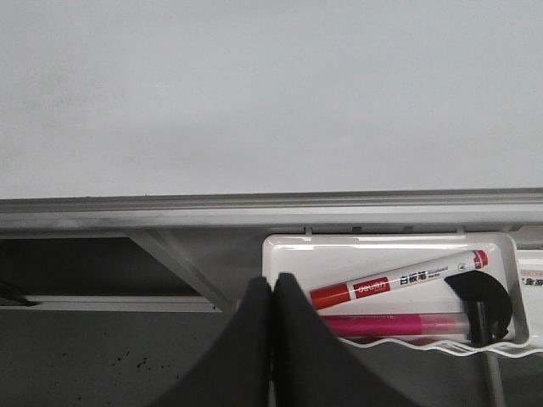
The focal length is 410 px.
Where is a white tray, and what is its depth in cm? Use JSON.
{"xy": [321, 260], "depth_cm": 35.6}
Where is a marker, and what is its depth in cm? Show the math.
Location: (396, 324)
Endpoints: (396, 315), (396, 335)
Size in the image = 335 - 315 = 20 px
Actual size ≈ 1.5 cm
Depth = focal length · actual size / size in the image = 410 · 1.5 / 20 = 30.8 cm
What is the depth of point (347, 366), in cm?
7.1
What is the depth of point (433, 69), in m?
0.17
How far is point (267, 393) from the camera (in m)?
0.07
